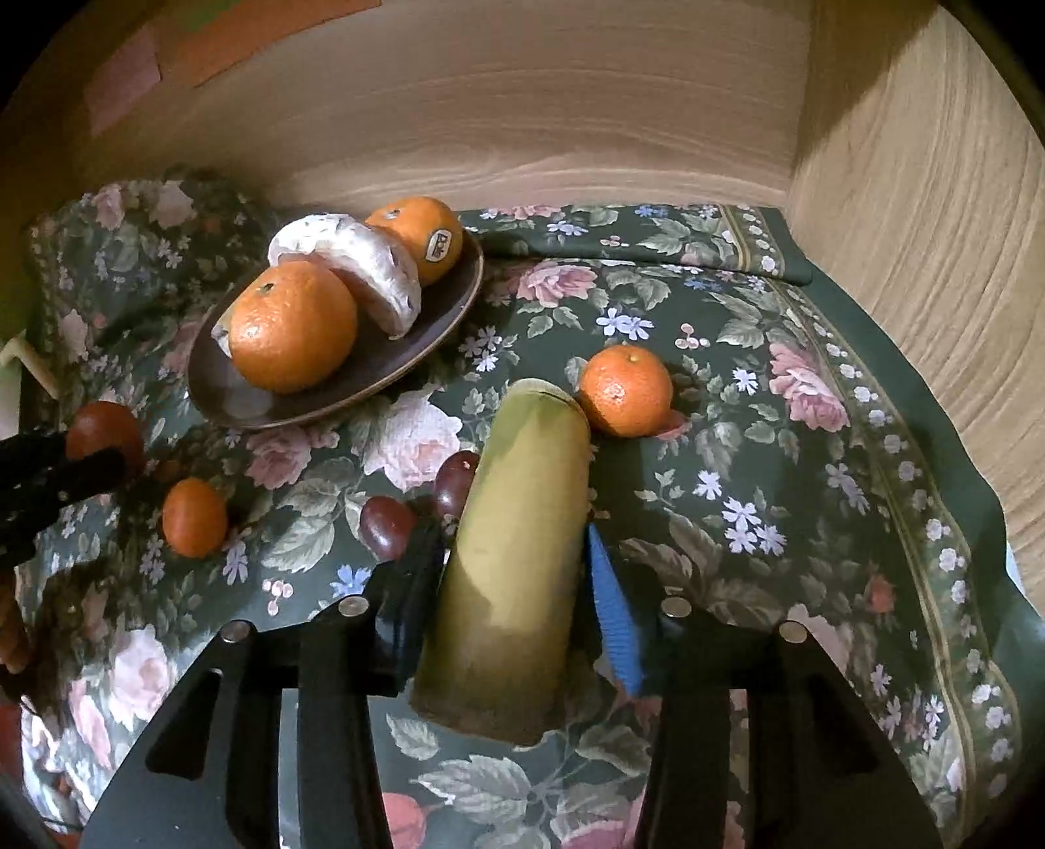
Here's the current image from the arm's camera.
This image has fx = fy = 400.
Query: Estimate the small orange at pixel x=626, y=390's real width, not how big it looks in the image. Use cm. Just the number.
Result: 3.4
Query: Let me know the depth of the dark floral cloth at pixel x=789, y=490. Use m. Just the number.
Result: 0.123
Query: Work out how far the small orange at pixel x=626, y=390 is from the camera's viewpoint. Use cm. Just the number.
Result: 13.5
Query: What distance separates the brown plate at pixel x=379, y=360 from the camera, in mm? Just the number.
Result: 171
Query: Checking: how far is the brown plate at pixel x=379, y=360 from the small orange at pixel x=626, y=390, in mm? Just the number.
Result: 106
